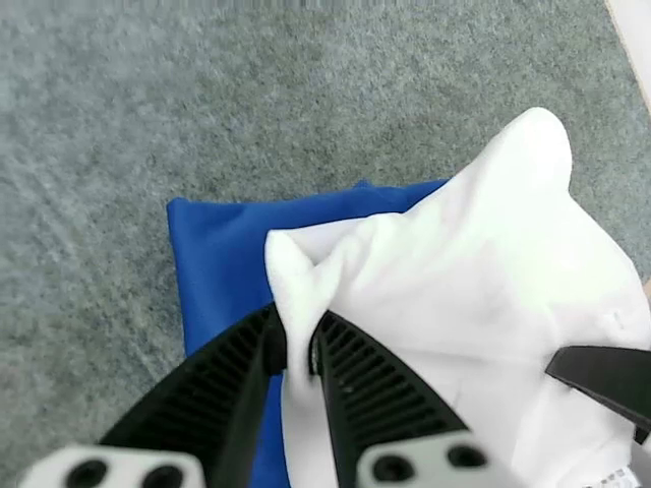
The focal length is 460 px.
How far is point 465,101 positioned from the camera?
30.8 centimetres

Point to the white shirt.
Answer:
(478, 264)

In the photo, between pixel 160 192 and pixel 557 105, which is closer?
pixel 160 192

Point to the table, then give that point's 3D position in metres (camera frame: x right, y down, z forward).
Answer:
(204,92), at (-0.056, -0.075, 0.238)

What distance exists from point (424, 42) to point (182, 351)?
23.9 cm

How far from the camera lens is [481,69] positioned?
0.32 meters

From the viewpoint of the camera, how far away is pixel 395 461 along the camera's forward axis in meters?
0.08

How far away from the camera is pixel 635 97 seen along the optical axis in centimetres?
38.2

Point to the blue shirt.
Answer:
(219,255)

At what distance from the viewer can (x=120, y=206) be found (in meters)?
0.22

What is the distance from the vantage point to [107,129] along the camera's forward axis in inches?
8.59

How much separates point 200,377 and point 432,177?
0.737 feet

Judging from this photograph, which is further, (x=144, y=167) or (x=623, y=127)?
(x=623, y=127)

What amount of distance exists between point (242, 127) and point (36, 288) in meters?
0.12

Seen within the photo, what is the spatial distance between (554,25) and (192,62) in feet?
0.92

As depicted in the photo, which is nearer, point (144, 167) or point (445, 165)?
point (144, 167)

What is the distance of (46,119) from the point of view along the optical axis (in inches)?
8.21

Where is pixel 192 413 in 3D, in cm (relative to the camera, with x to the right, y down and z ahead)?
(-2.3, 3.4, 8.9)

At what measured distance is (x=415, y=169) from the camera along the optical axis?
28.4 centimetres

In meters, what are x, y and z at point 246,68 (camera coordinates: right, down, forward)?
(-0.036, -0.091, 0.249)
